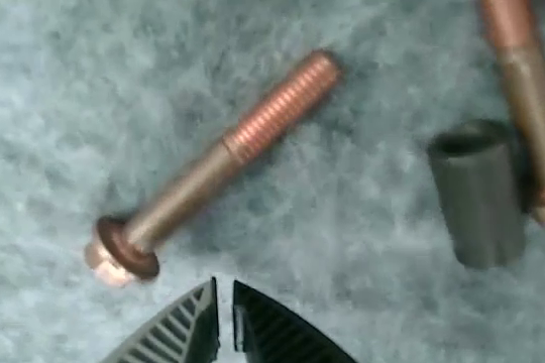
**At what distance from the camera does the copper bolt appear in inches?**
4.4

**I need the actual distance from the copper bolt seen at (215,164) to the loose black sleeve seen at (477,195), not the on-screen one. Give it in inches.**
2.5

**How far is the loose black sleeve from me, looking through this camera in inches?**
4.3

